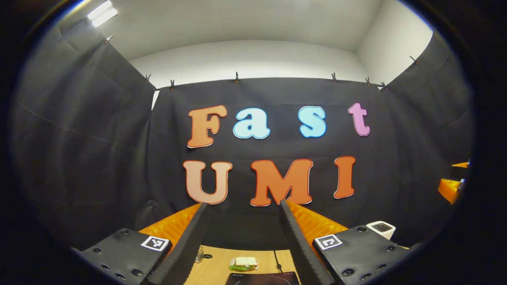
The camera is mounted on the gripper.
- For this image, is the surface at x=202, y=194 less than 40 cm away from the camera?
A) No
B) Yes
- A) No
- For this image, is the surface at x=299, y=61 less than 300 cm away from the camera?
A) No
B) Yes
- B) Yes
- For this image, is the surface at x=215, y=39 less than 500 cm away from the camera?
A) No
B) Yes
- B) Yes
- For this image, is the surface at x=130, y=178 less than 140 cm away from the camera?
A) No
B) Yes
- B) Yes
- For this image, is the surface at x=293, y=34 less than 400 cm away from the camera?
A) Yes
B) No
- A) Yes
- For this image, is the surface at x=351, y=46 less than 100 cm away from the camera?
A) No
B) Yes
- A) No
